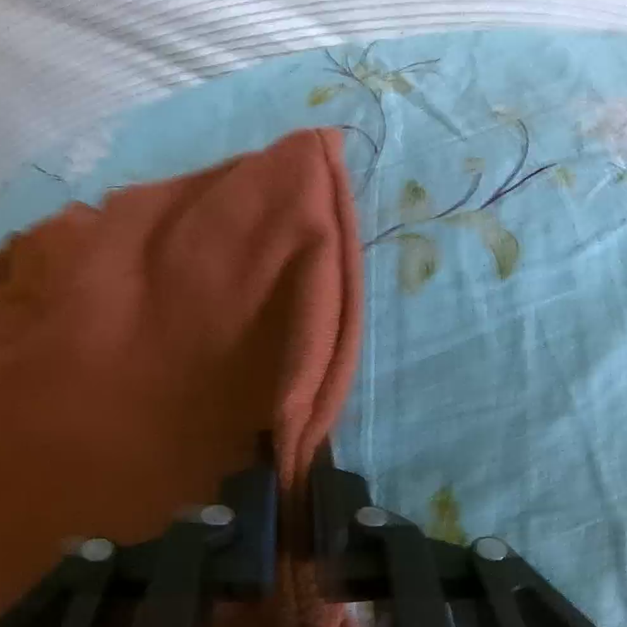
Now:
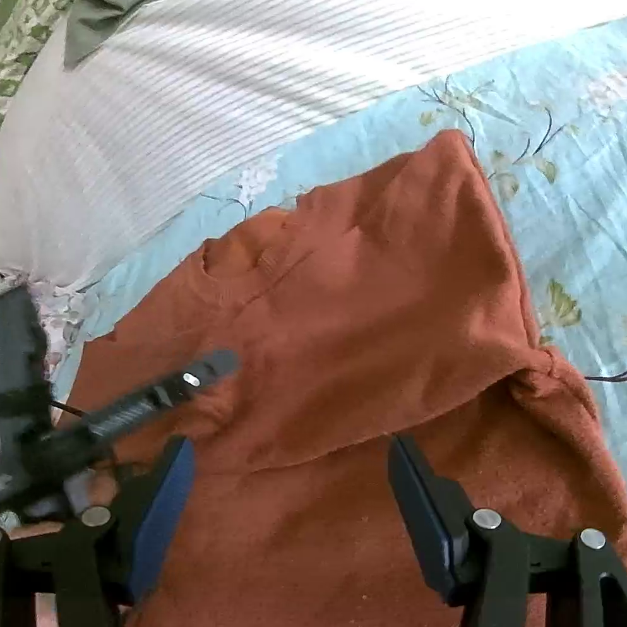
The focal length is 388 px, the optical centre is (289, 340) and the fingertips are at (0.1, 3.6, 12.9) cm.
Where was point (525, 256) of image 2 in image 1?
[409, 417]
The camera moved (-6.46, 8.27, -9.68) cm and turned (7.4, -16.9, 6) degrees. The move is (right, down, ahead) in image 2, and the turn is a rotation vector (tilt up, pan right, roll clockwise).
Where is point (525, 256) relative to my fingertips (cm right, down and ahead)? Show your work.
Match in image 1: (409, 417)
Lens distortion: too large to triangulate
Estimated depth ≈ 19.2 cm
Right of the camera ≈ 13.8 cm
Down from the camera ≈ -4.9 cm
From the fingertips = (right, down, depth) - fingertips = (13.8, -4.9, 19.2) - (0.1, 3.6, 12.9) = (13.7, -8.5, 6.3) cm
Would the fingertips close on that exact spot? no
